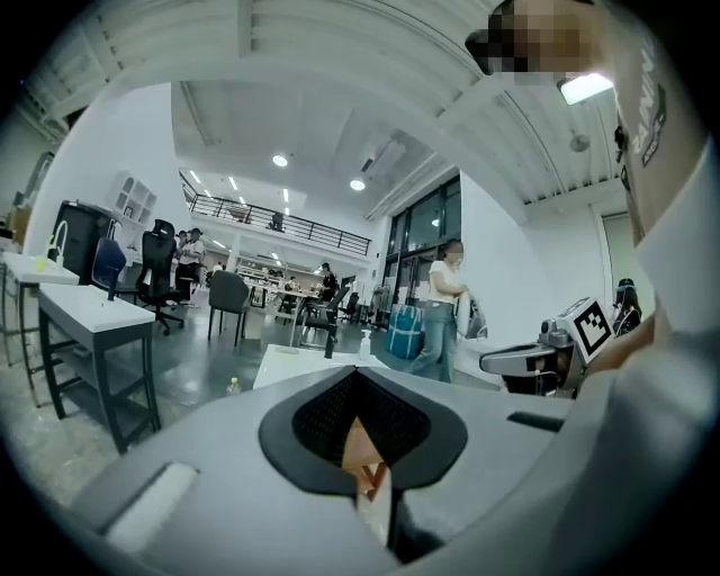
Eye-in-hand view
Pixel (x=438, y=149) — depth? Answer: 1.28 m
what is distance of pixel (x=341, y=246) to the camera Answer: 6.83 m
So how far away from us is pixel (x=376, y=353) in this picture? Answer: 2.77 m
